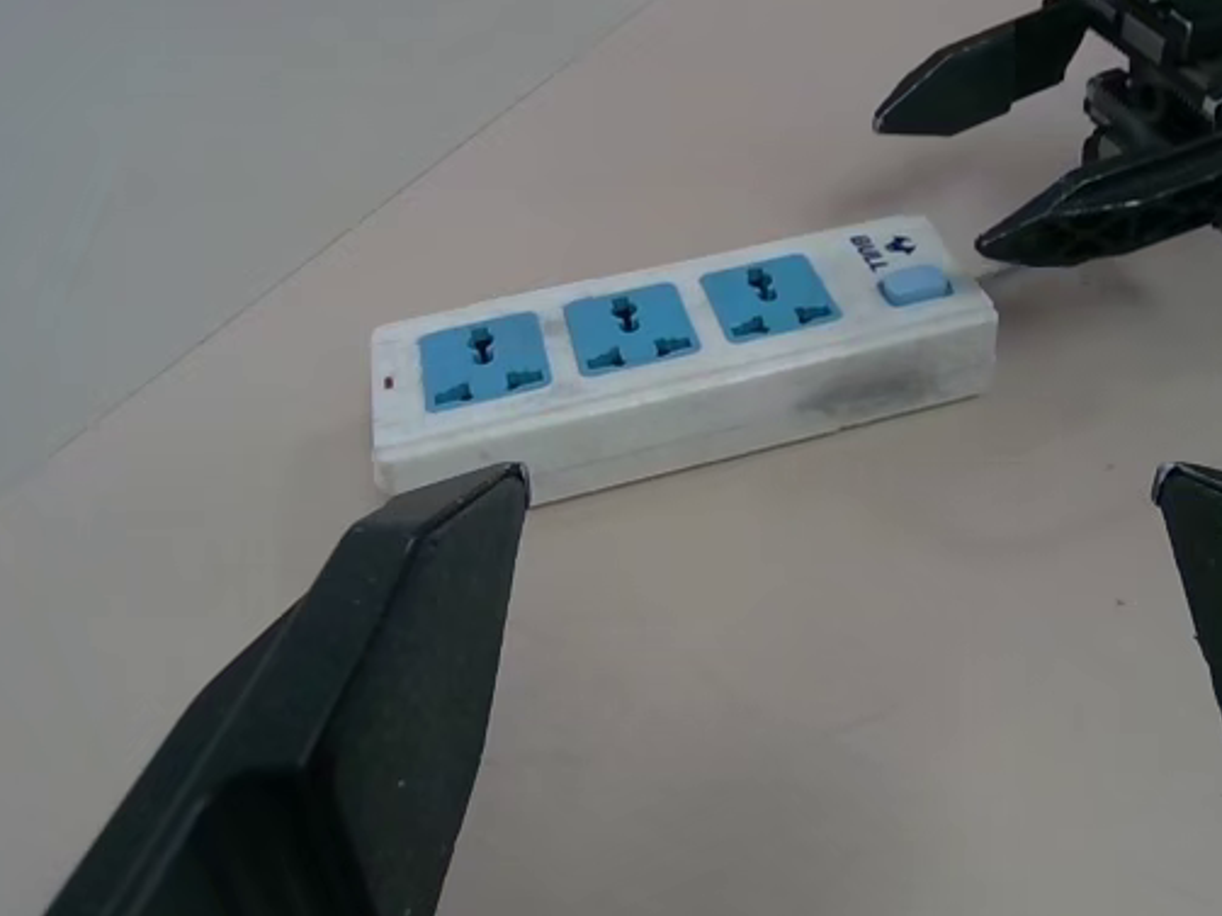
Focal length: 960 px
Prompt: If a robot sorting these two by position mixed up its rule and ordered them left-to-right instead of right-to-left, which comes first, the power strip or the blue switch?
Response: the power strip

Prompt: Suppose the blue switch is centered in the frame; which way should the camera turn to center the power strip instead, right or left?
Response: left

